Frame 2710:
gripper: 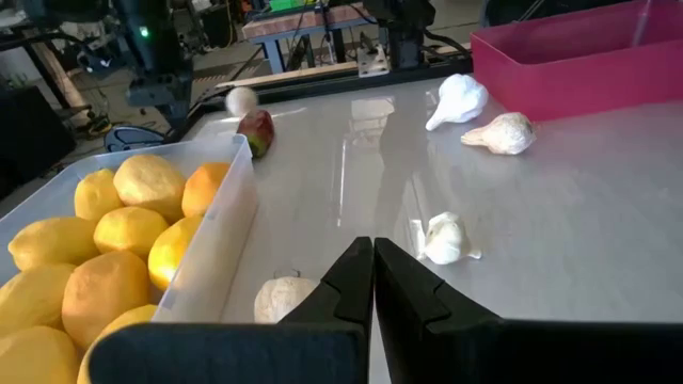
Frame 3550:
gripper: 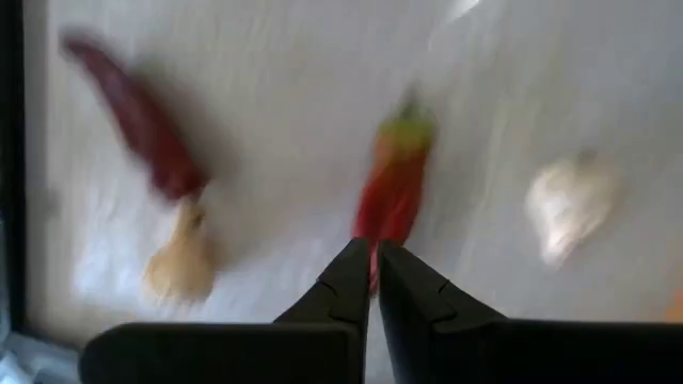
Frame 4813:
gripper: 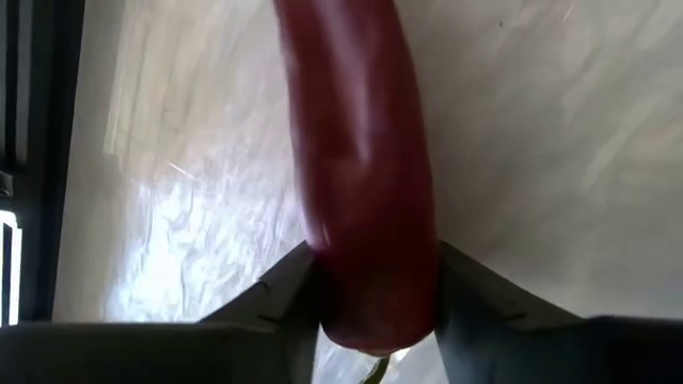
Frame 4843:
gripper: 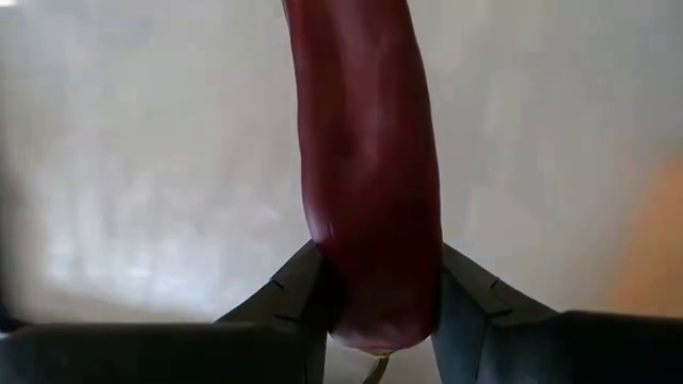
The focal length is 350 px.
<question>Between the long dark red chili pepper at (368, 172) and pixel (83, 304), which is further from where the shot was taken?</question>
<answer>Checking pixel (83, 304) against the long dark red chili pepper at (368, 172), the farther from the camera turns out to be pixel (83, 304).</answer>
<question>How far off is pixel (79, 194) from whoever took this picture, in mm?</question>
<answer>Measured from the camera, pixel (79, 194) is 257mm away.</answer>
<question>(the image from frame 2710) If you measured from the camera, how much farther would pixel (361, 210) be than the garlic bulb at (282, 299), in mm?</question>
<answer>Relative to the garlic bulb at (282, 299), pixel (361, 210) is further back by 115mm.</answer>
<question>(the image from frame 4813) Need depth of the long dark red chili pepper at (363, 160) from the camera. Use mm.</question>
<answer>The distance between the lens and the long dark red chili pepper at (363, 160) is 80mm.</answer>
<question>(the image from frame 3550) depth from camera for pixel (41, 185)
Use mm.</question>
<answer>The distance from the camera to pixel (41, 185) is 263mm.</answer>
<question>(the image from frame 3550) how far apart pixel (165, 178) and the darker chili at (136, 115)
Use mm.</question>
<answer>Measured point to point, pixel (165, 178) and the darker chili at (136, 115) are 43mm apart.</answer>
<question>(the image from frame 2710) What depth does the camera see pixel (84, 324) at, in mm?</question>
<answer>The estimated depth of pixel (84, 324) from the camera is 205mm.</answer>
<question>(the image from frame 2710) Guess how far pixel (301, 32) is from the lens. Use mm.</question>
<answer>Pixel (301, 32) appears at a camera distance of 1500mm.</answer>
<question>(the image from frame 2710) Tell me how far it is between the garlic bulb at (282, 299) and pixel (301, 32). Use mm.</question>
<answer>A straight line from the garlic bulb at (282, 299) to pixel (301, 32) would be 1519mm long.</answer>
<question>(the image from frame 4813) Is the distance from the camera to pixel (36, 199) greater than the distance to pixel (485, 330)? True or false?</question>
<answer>true</answer>
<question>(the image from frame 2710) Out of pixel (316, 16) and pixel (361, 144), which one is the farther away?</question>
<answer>As for pixel (316, 16) and pixel (361, 144), the farther away is pixel (316, 16).</answer>
